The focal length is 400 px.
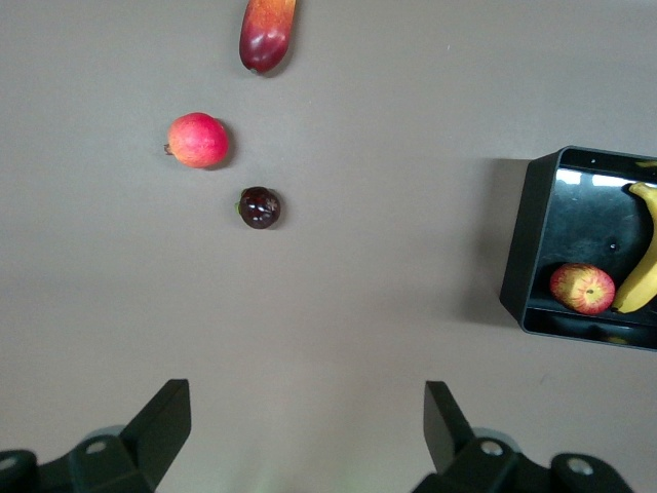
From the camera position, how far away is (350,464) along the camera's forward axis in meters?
0.674

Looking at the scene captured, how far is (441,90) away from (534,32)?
14.8cm

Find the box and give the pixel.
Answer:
(524, 247)

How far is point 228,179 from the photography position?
60.2 centimetres

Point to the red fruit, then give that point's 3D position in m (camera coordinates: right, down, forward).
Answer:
(197, 140), at (-0.181, -0.149, 0.535)

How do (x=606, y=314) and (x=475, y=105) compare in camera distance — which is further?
(x=606, y=314)

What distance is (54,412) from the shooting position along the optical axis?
0.680 metres

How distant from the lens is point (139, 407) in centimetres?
67.2

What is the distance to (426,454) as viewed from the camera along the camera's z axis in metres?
0.665

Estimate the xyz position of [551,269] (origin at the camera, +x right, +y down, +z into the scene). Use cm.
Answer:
(33.8, 2.9, 60.7)

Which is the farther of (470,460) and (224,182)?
(224,182)

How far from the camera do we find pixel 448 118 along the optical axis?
57.5 centimetres

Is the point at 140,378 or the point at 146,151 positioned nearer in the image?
the point at 146,151

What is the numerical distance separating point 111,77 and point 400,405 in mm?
678

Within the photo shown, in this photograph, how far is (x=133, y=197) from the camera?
0.613m

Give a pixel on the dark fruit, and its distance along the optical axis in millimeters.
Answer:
(259, 207), 557 millimeters

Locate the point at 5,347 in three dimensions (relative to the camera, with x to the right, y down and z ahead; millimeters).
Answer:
(-547, 162, 662)

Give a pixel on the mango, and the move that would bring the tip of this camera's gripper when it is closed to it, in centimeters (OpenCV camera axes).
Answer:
[265, 31], offset (-7.6, -34.9, 35.3)

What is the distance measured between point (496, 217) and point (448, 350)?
0.729ft

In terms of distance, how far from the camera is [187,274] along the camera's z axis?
62.9 cm

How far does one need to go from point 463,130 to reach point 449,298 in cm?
25.3
